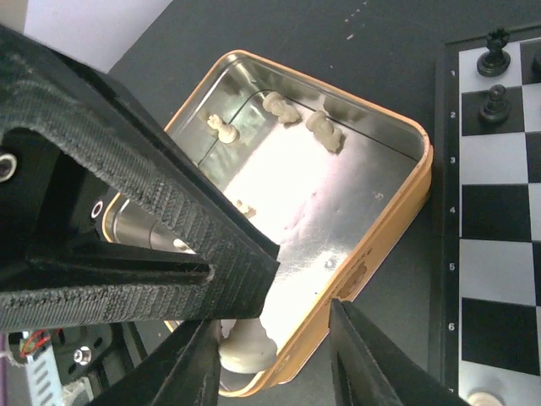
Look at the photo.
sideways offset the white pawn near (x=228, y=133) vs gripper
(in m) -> left by 0.041
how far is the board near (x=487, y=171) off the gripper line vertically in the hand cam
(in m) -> up by 0.006
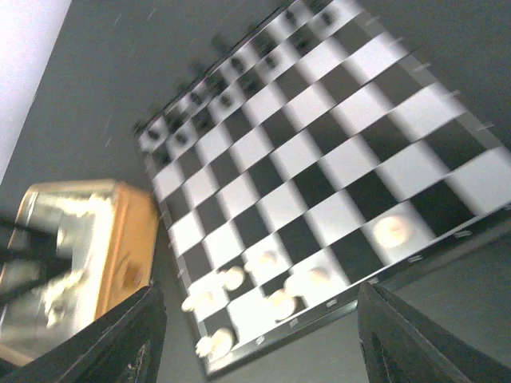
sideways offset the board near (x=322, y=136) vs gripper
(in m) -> right by 0.051
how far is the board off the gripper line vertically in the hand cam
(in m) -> up by 0.001
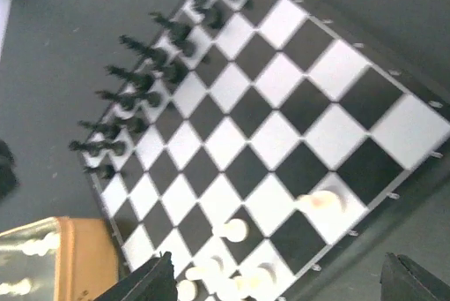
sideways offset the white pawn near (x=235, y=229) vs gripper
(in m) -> left by 0.029
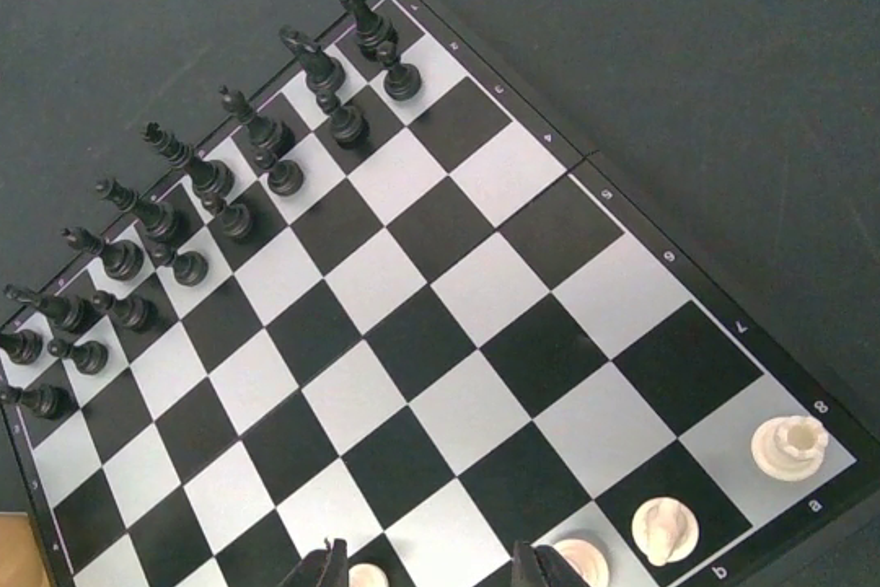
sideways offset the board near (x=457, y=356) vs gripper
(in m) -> right by 0.011
